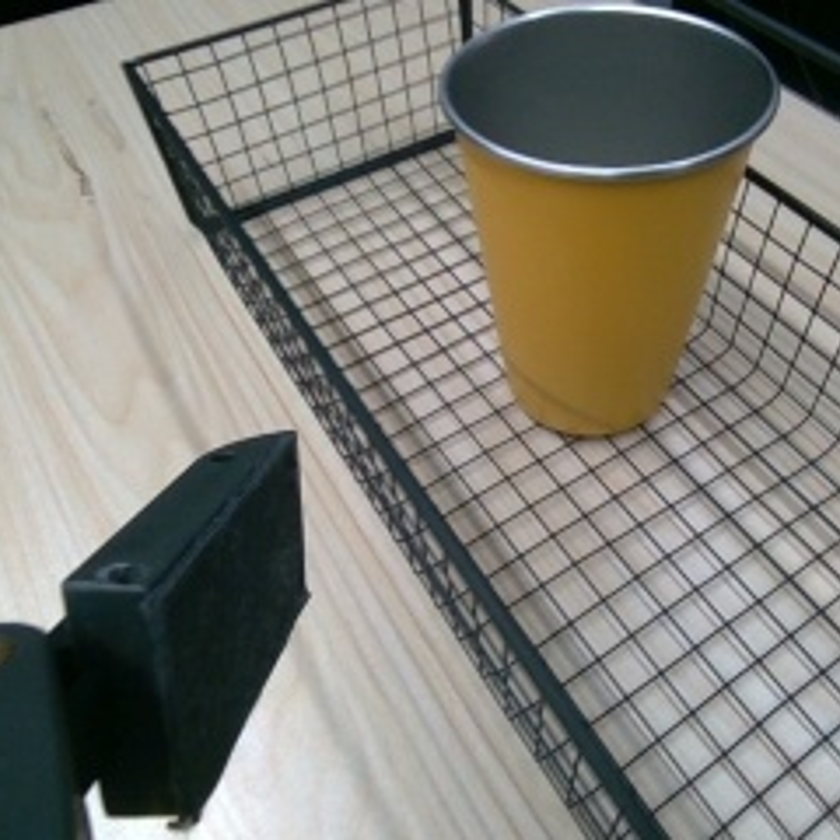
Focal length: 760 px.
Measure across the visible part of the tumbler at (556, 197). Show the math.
Physical span ≈ 7.0 cm
Opposite edges: (464, 162), (712, 257)
Span in the image = √((712 − 464)² + (257 − 162)²) = 266 px
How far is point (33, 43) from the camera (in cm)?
44.4
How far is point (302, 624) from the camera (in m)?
0.226
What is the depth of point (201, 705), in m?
0.067
